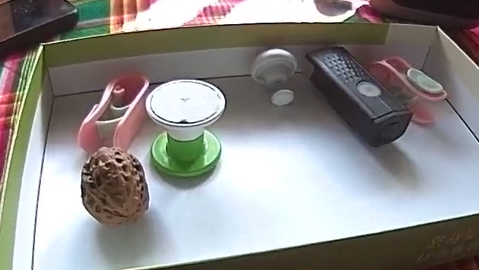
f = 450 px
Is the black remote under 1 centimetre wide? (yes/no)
No.
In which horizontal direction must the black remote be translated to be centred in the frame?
Left.
